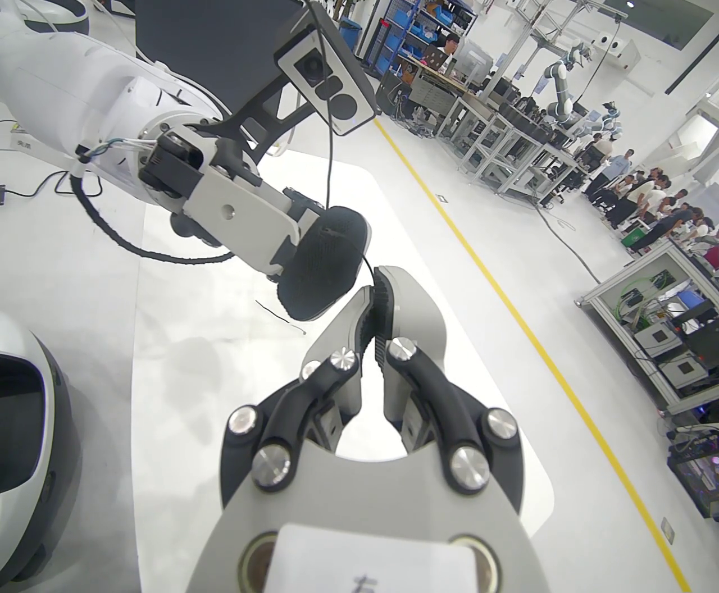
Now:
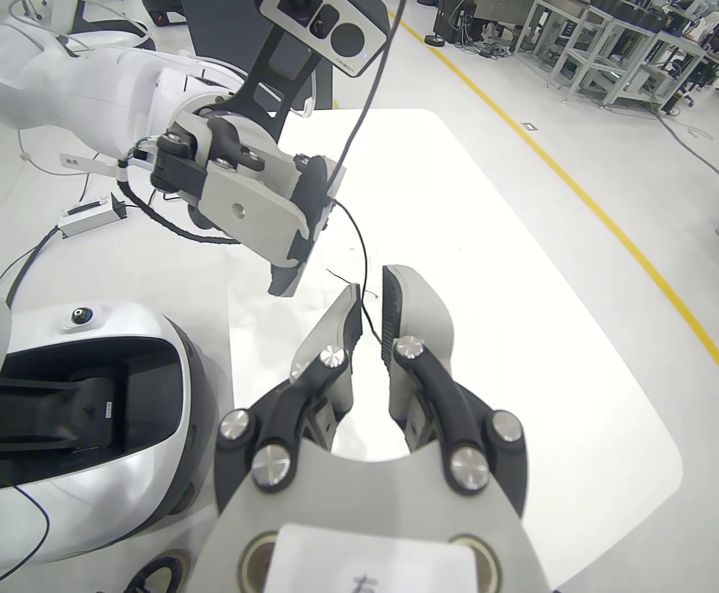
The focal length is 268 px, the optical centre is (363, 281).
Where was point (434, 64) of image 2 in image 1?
[372, 130]
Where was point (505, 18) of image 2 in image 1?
[433, 106]
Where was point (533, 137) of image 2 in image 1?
[444, 208]
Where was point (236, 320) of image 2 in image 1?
[142, 350]
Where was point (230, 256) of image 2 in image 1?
[146, 273]
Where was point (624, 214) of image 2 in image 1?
[506, 281]
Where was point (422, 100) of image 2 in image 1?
[357, 156]
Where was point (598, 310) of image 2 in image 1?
[485, 360]
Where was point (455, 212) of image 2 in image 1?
[381, 263]
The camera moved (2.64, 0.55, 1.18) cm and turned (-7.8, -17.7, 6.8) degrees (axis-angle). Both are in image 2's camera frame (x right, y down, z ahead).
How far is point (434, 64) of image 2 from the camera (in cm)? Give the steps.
In image 1: (372, 130)
Lens distortion: too large to triangulate
Estimated depth ≈ 309.8 cm
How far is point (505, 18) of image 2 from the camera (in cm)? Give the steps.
In image 1: (433, 106)
Lens distortion: too large to triangulate
Estimated depth ≈ 356.2 cm
